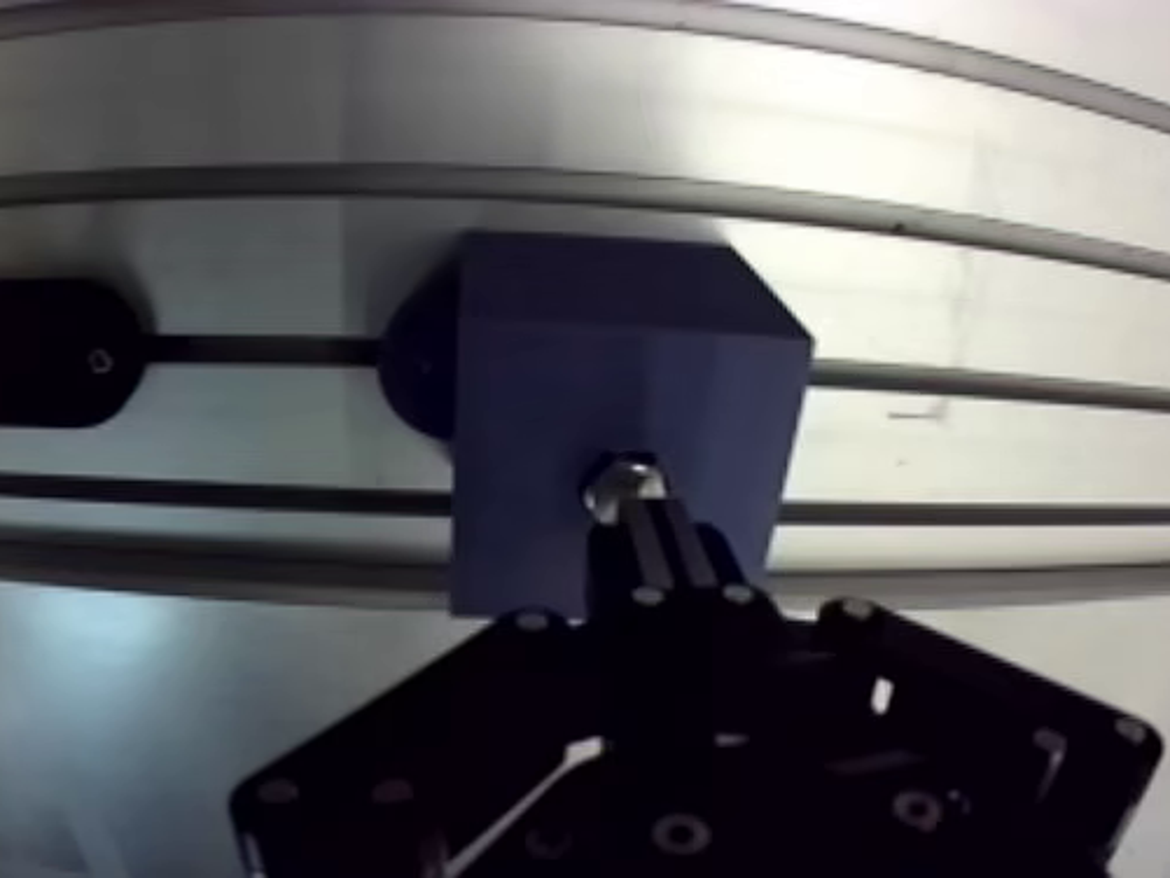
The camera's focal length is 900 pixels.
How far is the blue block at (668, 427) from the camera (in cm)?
19.4
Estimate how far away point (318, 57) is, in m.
0.212
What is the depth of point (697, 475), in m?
0.192
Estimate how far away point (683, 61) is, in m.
0.214
